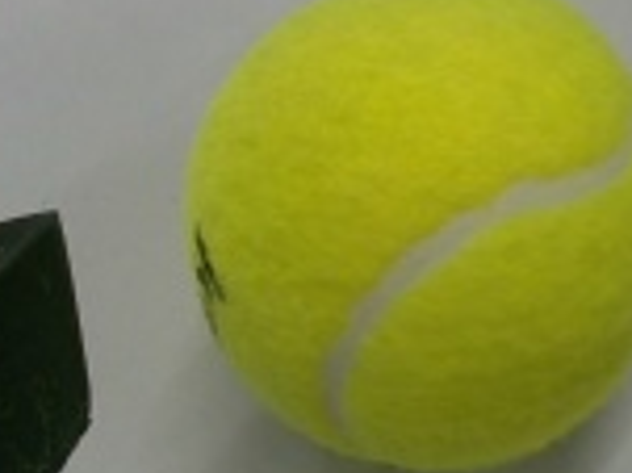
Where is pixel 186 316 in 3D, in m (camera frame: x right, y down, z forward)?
(-0.021, 0.013, 0.153)

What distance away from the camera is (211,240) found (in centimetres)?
11.0

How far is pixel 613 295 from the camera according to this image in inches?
3.89

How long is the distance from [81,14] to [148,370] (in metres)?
0.075

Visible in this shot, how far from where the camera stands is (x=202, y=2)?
186 mm

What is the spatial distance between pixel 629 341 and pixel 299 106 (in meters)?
0.047

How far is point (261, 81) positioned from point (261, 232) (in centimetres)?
1.8

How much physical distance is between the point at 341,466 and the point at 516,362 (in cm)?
5.1

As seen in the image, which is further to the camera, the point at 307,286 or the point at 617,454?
the point at 617,454

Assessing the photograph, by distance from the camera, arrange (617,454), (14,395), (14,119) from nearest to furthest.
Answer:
(14,395), (617,454), (14,119)

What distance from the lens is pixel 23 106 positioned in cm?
17.4

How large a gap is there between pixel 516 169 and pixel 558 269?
1.2 cm

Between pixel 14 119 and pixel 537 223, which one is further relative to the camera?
pixel 14 119

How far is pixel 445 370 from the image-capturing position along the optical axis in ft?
0.321

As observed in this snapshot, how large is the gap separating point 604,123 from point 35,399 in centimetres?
6.6

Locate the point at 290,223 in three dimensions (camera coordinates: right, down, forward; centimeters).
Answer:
(-0.2, -0.1, 9.9)

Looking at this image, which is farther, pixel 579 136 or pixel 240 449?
pixel 240 449

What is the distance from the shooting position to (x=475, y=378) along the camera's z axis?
0.322 feet

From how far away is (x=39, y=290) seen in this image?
0.092 m

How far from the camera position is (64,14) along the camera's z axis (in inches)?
7.28

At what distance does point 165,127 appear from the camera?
0.172 meters

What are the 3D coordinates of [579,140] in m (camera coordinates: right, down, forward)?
(0.029, -0.010, 0.097)

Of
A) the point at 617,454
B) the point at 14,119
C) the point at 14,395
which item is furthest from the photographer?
the point at 14,119
